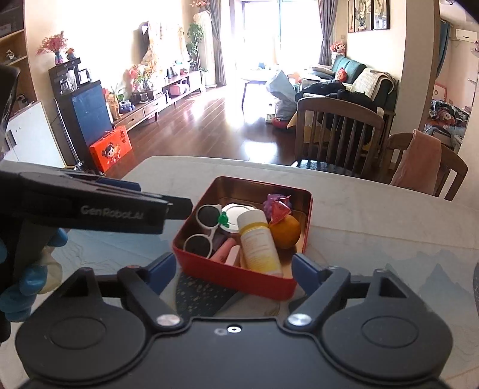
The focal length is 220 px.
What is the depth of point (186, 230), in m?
0.340
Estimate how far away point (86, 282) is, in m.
0.070
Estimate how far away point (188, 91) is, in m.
3.570
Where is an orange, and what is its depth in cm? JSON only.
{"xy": [286, 231], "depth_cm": 32.2}
